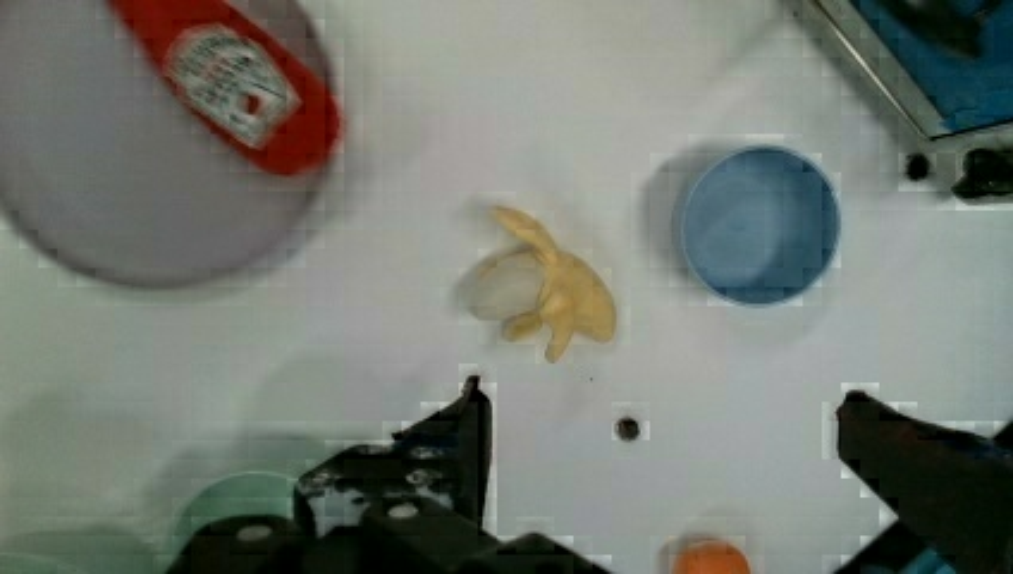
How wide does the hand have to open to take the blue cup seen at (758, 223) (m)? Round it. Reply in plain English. A grasp on the blue cup seen at (758, 223) requires a jaw opening of about 0.11 m.
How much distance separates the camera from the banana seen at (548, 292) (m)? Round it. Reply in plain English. The banana seen at (548, 292) is at a depth of 0.52 m.
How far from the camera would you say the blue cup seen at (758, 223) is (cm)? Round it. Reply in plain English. Along the camera's viewing axis, the blue cup seen at (758, 223) is 52 cm out.
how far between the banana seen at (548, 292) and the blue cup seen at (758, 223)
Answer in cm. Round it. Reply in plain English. The distance separating the banana seen at (548, 292) and the blue cup seen at (758, 223) is roughly 16 cm.
